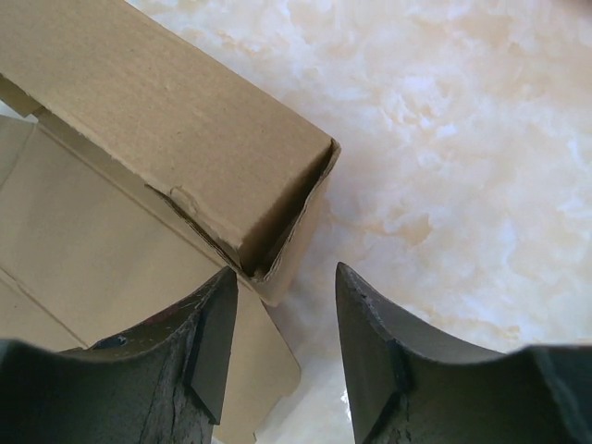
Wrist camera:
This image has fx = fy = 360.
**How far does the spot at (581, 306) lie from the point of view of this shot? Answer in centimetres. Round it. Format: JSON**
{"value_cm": 20}

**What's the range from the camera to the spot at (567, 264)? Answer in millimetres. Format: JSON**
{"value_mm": 207}

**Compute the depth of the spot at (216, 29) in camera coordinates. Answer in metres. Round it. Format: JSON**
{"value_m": 0.24}

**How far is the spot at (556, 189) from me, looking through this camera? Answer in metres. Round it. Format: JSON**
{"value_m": 0.21}

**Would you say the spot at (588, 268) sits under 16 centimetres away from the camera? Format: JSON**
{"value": false}

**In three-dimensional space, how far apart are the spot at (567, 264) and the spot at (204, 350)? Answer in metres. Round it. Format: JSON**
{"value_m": 0.21}

